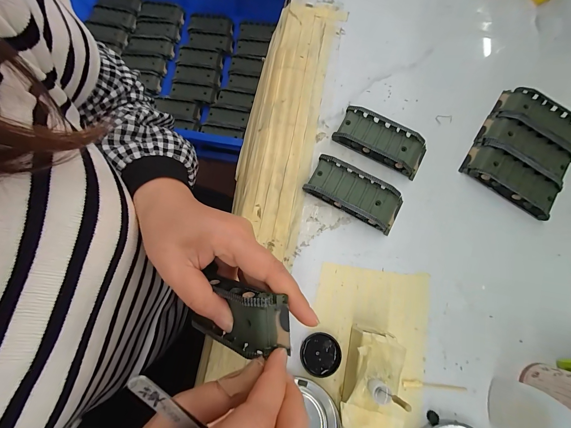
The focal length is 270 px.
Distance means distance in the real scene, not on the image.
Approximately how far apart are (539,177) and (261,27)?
0.580 m

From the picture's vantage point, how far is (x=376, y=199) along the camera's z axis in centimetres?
27.7

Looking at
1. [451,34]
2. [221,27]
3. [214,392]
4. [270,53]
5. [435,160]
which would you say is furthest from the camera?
[221,27]

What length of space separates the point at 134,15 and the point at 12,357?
0.721 metres

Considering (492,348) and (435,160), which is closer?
(492,348)

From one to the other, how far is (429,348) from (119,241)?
28.0 centimetres

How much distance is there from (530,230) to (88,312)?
0.407m

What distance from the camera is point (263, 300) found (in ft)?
0.563

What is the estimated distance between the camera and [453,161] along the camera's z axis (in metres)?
0.305

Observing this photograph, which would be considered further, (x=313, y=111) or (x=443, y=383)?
(x=313, y=111)

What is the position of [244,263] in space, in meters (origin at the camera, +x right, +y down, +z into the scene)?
(-0.027, 0.033, 0.179)

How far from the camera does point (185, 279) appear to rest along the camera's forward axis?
18.8 cm

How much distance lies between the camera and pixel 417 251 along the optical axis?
0.280 meters

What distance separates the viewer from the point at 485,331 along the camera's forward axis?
263 millimetres

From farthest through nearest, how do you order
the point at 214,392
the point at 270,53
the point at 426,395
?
the point at 270,53, the point at 426,395, the point at 214,392

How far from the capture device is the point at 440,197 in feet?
0.976

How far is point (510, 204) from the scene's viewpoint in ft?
0.971

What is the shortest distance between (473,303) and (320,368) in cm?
16.5

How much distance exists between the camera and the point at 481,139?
1.014 feet

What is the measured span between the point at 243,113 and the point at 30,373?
50.4 cm

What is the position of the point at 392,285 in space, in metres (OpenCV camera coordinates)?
(0.105, 0.071, 0.268)

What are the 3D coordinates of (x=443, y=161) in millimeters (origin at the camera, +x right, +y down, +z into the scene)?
(177, -59, 305)

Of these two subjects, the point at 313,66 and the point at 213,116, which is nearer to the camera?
the point at 313,66
